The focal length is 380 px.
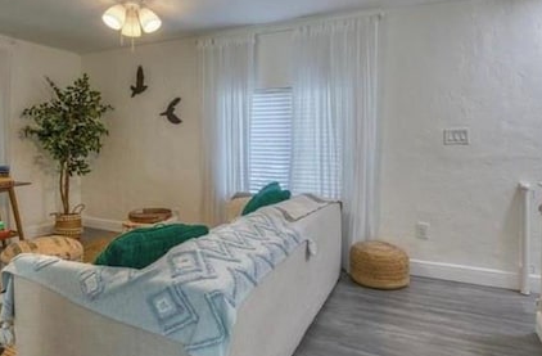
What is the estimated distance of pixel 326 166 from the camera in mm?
3572

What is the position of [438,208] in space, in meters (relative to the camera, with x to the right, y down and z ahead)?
(1.41, 0.25, 3.37)

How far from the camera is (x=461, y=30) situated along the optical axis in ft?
10.3

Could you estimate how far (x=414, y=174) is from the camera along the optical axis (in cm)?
342

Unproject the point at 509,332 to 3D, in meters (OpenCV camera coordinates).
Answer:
(1.47, 0.95, 2.56)

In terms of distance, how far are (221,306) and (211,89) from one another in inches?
120

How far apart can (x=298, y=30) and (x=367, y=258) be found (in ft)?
7.10

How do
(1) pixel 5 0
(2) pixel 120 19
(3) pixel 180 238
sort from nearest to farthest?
1. (3) pixel 180 238
2. (2) pixel 120 19
3. (1) pixel 5 0

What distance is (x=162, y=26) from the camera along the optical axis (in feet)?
12.1

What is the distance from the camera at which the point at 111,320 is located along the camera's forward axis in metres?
1.51

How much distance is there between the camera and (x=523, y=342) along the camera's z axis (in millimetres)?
2436

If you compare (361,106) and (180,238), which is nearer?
(180,238)

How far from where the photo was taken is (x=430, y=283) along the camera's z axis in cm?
332

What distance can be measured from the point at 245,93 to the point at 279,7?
93 cm

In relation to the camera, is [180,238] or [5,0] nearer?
[180,238]

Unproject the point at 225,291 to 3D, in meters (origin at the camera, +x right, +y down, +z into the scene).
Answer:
(-0.16, 0.39, 1.37)

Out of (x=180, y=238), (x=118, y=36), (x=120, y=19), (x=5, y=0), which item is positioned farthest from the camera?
(x=118, y=36)

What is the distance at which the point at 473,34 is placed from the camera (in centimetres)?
313

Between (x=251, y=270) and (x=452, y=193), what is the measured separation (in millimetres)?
2366

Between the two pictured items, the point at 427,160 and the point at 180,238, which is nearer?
the point at 180,238

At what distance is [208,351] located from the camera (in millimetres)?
1333

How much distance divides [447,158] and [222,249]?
2404mm

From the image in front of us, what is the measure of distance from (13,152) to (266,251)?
3.83 meters
